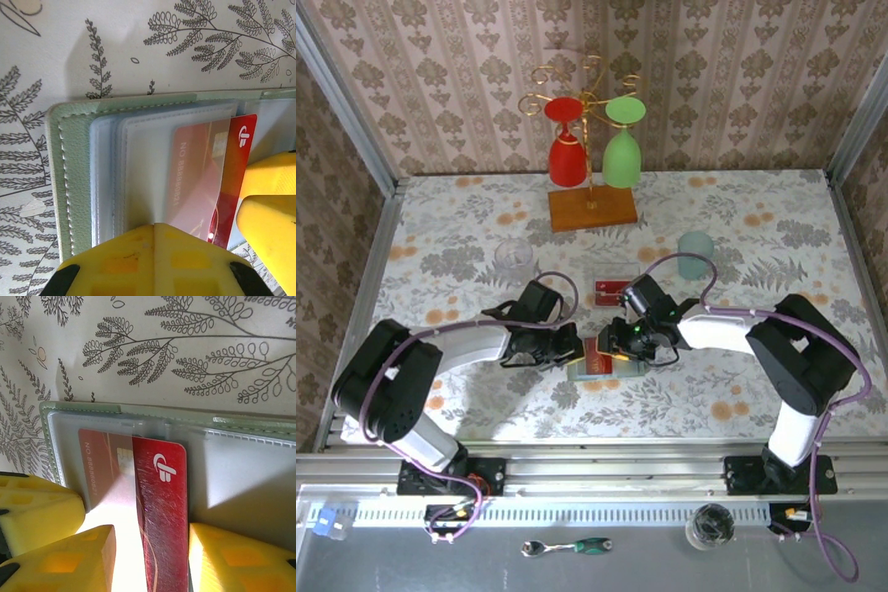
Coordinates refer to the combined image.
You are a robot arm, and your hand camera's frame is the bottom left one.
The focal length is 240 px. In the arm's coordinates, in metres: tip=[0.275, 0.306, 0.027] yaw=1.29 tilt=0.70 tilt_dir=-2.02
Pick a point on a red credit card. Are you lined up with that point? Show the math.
Red credit card: pixel (163, 499)
Where the gripper would land if lowered straight down: (162, 526)
Gap right in the picture ~ 0.001 m
Gap up in the picture ~ 0.013 m
Picture right, in the arm's axes = (cos(yaw), sin(yaw)) = (cos(1.29), sin(1.29)) = (0.277, 0.961)
Picture up, in the arm's axes = (-sin(yaw), cos(yaw)) = (-0.961, 0.277)
Move = gap right * picture right + gap up * picture up = 0.001 * (0.277, 0.961) + 0.013 * (-0.961, 0.277) = (-0.012, 0.005) m
Goal = tip + move = (0.275, 0.306) + (-0.012, 0.005) = (0.263, 0.311) m
Distance to move = sqrt((-0.012)**2 + 0.005**2) = 0.013 m
Lined up (within 0.02 m)? 0.013 < 0.02, so yes
